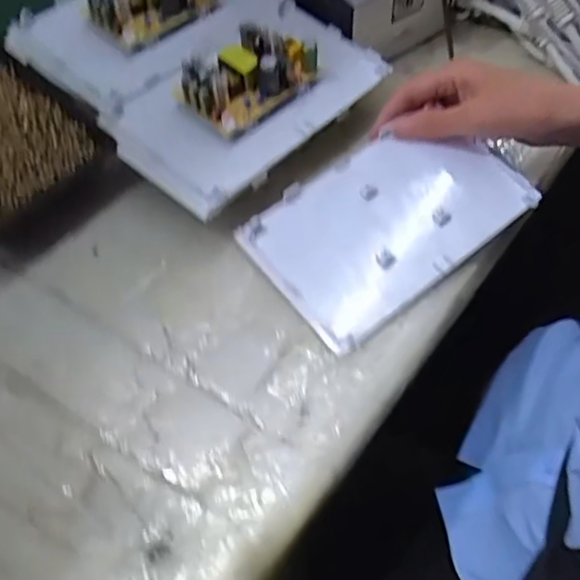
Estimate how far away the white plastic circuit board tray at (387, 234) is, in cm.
46.3
